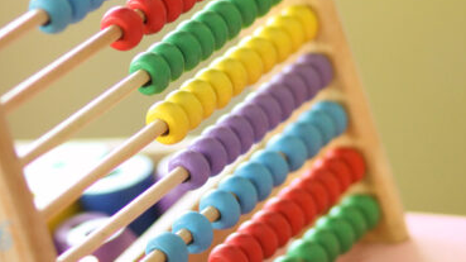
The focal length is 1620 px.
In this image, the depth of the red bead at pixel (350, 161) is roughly 64.3 centimeters.
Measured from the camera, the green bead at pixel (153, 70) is 56.8 centimeters away.
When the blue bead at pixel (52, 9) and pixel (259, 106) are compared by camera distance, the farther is pixel (259, 106).
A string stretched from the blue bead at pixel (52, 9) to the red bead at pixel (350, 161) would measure 16.8 centimeters.
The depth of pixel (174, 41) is 58.0 centimeters.
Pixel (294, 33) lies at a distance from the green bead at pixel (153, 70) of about 7.9 centimeters.
